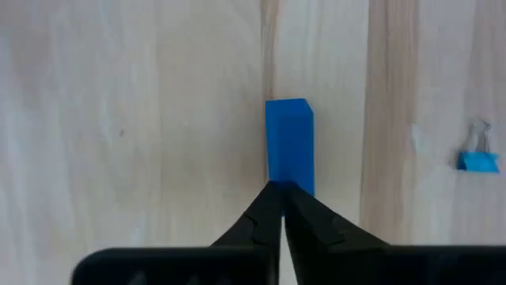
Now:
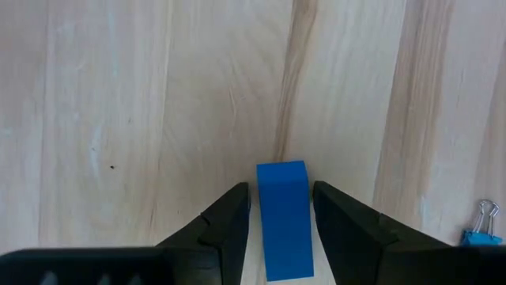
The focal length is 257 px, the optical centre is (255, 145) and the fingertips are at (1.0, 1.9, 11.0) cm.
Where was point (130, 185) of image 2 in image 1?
[140, 148]
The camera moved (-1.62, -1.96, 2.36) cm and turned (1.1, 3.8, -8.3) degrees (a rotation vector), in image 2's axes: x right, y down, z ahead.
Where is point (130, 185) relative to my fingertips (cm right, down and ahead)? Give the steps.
In image 1: (140, 148)
Lens distortion: small
Corrected for the turn = (140, 148) rotated by (-1.1, -3.8, 8.3) degrees = (119, 135)
Disparity in y = 135 - 185 = -50 px
Pixels from centre = 135 - 145 = -10 px
Depth = (focal length * move down - pixels from centre * move ahead) / disparity = (257 * (-1.96) - (-10) * 2.36) / (-50) = (-503.72 - (-23.6)) / (-50) = -480.12 / (-50) = 9.6 cm
Right of the camera = (x - centre x) * depth / focal length = (130 - 255) * 9.6 / 257 = -4.7 cm
Down from the camera = (y - centre y) * depth / focal length = (185 - 145) * 9.6 / 257 = 1.5 cm
Offset = (right, down, depth) - fingertips = (-4.7, 1.5, 9.6) - (1.0, 1.9, 11.0) = (-5.7, -0.4, -1.4) cm
Is that point where the fingertips would close? no
